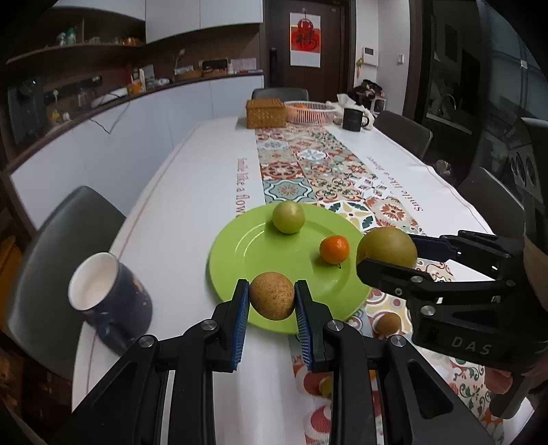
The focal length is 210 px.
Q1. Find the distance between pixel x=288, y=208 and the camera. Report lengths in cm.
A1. ~29.7 cm

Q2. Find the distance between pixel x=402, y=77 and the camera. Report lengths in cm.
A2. ~125.1 cm

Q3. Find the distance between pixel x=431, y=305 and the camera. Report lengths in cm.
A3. ~7.4 cm

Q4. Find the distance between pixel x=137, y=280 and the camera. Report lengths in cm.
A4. ~21.0 cm

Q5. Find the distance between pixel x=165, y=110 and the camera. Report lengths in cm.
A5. ~144.0 cm

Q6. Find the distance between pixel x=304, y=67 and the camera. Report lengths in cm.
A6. ~173.4 cm

